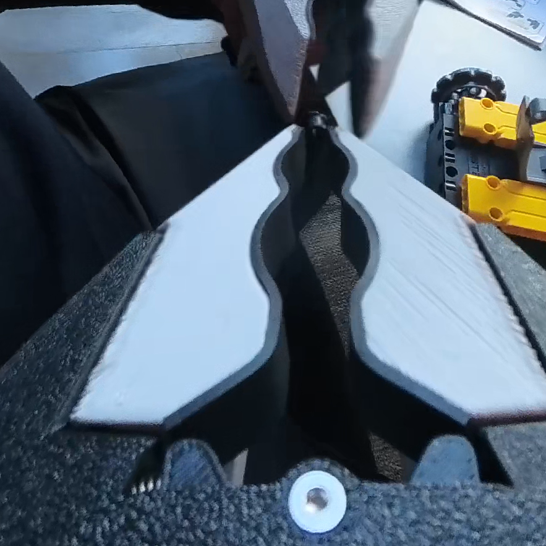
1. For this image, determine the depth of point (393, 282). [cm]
approximately 8.4 cm
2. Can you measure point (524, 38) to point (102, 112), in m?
approximately 0.309 m
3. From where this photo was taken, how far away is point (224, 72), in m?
approximately 0.393 m
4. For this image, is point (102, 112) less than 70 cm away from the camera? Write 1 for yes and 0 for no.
1
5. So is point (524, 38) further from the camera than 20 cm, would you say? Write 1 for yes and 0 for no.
1
